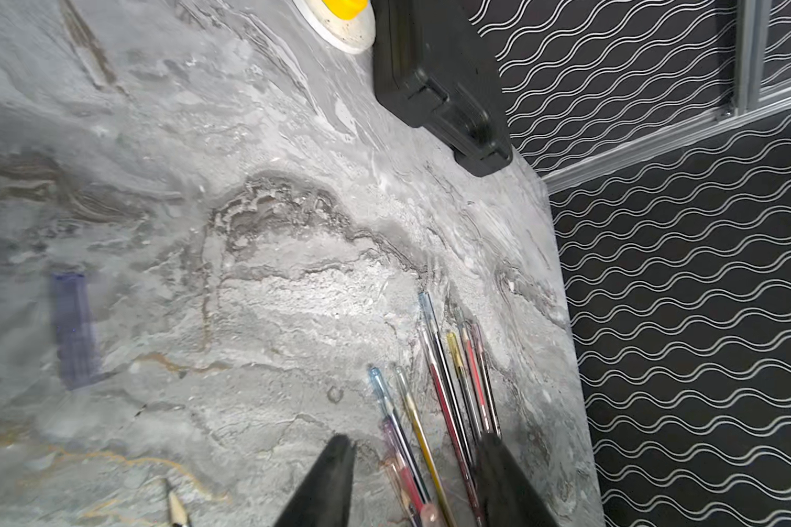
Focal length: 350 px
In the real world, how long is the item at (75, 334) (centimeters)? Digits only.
5

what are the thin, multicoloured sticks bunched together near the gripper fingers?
They look like a bunch of pens, some with clear or bluish ends.

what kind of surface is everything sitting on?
A grey marble-patterned surface

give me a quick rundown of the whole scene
A bunch of slim pens lies on a grey marbled surface near two dark gripper fingers, with a translucent purple strip off to the left and a pencil-like tip at the bottom edge. A black plastic case sits at the top beside a white rounded object with a yellow part. Black panels with white wavy lines run along the right side.

